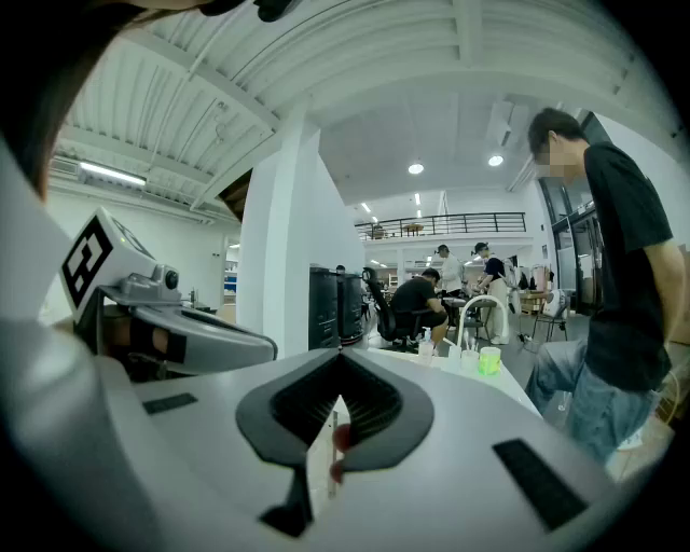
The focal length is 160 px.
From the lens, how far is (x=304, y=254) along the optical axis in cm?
112.1

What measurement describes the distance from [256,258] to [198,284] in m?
3.078

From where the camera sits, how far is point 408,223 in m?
6.471

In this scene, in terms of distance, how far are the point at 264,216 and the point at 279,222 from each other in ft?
2.214

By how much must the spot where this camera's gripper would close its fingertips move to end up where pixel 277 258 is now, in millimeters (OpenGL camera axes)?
(-412, 136, -882)

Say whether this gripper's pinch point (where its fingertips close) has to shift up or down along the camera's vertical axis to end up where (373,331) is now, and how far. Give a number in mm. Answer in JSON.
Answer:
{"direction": "down", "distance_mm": 1040}

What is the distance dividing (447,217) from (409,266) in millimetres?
2481

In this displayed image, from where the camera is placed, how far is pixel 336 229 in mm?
3396

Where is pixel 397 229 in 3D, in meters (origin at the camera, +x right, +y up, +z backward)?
(2.279, 1.794, -6.588)

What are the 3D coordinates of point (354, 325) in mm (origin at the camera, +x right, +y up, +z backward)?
(153, -773, -2265)

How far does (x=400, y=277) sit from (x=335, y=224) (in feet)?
12.394

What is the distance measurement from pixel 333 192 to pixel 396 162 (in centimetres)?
349.3

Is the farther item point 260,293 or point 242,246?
point 242,246

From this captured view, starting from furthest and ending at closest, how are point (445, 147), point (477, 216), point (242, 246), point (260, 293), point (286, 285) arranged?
point (477, 216) > point (445, 147) > point (242, 246) > point (260, 293) > point (286, 285)

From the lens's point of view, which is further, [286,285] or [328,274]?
[328,274]

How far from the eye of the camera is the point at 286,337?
936 millimetres

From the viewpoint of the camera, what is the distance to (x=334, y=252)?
10.597 feet

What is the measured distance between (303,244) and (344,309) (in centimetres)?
130.4

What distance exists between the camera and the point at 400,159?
16.039ft

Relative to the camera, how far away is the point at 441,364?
26.02 inches

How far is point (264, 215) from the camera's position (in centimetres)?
151.4

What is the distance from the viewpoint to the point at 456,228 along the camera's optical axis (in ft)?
17.285

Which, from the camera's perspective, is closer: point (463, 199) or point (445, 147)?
point (445, 147)

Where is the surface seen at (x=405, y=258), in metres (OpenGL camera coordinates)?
(2.449, 0.516, -6.133)

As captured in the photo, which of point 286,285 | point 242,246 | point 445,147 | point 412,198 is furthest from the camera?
point 412,198

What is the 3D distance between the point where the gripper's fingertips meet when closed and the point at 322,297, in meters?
1.489

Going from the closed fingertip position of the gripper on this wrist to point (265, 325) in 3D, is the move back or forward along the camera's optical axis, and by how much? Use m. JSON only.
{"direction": "forward", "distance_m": 0.891}
